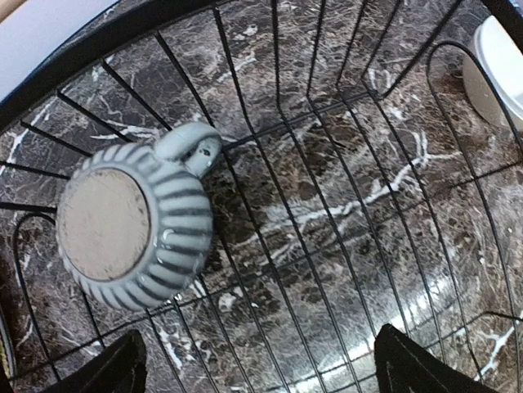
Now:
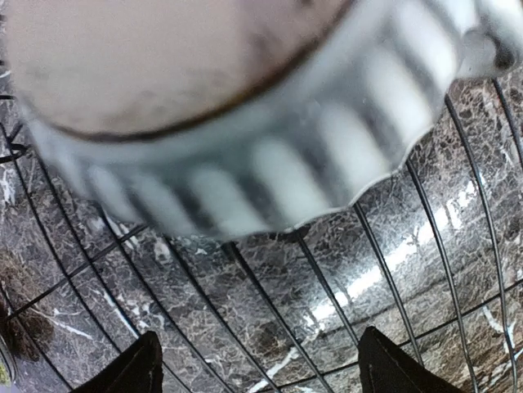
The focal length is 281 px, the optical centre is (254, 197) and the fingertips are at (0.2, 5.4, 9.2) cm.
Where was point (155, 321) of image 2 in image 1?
[202, 355]
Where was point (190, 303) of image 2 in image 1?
[236, 341]
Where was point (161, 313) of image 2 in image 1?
[210, 348]
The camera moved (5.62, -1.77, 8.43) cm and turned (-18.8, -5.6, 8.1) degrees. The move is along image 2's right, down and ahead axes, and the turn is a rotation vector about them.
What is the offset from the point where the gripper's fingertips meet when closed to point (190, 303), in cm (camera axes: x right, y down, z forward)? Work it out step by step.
Same point in image 1: (236, 341)
Lens distortion: noticeable, but triangulation still works here
Without the rotation = (236, 341) rotated by (18.8, 5.6, -8.1) degrees = (276, 238)
Parallax in x = 276 - 190 = 86 px
Pixels from centre = 276 - 254 = 22 px
Depth = (focal length × move right - pixels from centre × move ahead) / parallax = (281 × 5.62 - 22 × 8.43) / 86 = (1579.22 - 185.46) / 86 = 1393.76 / 86 = 16.2 cm
Right of the camera ≈ -4.0 cm
Down from the camera ≈ 6.5 cm
Offset = (right, down, depth) - fingertips = (-4.0, 6.5, 16.2) - (0.2, 5.4, 9.2) = (-4.2, 1.1, 7.0) cm
Between the fingers? no
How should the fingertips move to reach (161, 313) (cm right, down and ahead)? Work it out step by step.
Same point in image 1: (210, 348)
Lens distortion: too large to triangulate
Estimated depth ≈ 15.9 cm
Right of the camera ≈ -5.8 cm
Down from the camera ≈ 7.2 cm
Offset = (right, down, depth) - fingertips = (-5.8, 7.2, 15.9) - (0.2, 5.4, 9.2) = (-6.0, 1.8, 6.7) cm
Between the fingers? no
